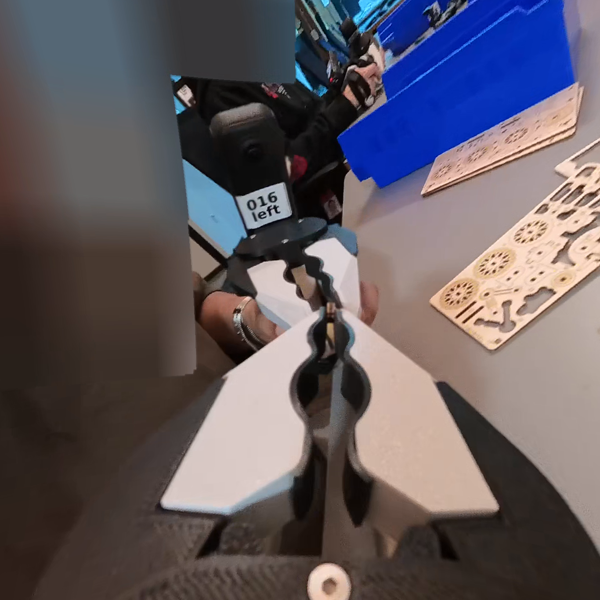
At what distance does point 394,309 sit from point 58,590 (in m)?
0.316

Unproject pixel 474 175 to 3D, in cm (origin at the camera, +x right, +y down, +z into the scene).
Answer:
(20.1, -14.0, 40.3)

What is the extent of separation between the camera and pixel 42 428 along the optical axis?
0.227 meters

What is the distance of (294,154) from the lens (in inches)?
43.02

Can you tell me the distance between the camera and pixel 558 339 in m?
0.200

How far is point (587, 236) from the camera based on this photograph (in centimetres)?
23.3

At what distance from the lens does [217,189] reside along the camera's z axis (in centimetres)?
403.4

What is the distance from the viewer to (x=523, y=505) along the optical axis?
0.057m

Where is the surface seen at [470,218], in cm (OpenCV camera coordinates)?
(17.4, -8.1, 35.3)

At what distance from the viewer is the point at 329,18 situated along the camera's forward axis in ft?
16.490

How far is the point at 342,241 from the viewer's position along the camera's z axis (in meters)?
0.244

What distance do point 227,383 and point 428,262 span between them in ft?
0.998

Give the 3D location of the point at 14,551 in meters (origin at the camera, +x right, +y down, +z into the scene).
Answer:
(-0.143, 0.128, 0.179)

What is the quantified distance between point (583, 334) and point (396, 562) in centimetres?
21.1

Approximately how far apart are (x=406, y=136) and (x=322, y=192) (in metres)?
0.668

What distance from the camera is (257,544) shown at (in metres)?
0.055
